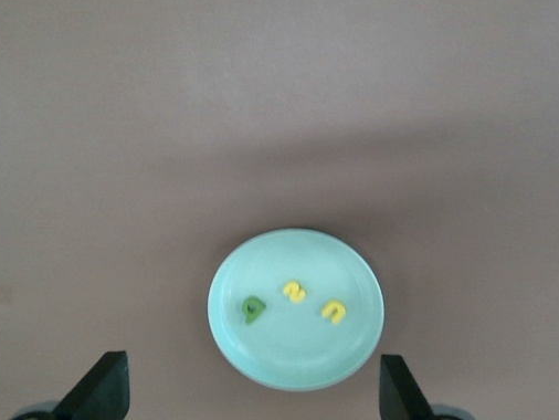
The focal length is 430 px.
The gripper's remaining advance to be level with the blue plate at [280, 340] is 334 mm.
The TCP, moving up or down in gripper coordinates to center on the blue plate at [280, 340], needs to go 137 mm down.
